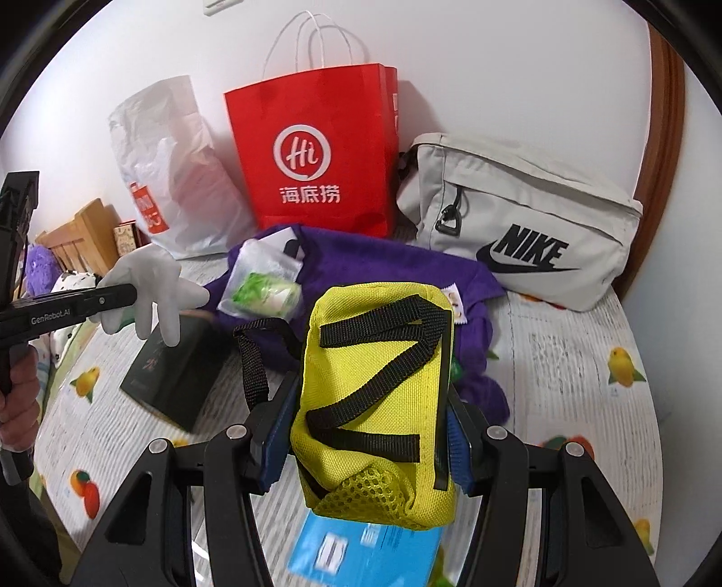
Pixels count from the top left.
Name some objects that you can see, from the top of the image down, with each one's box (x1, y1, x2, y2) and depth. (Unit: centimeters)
- red paper bag: [225, 64, 398, 237], 32.4 cm
- white plastic bag: [109, 76, 255, 259], 33.9 cm
- beige Nike bag: [398, 133, 642, 311], 27.4 cm
- purple cloth: [205, 225, 509, 424], 40.4 cm
- white plastic bag: [218, 239, 302, 321], 32.5 cm
- green plastic packet: [231, 272, 301, 319], 31.7 cm
- black box: [120, 310, 234, 432], 20.8 cm

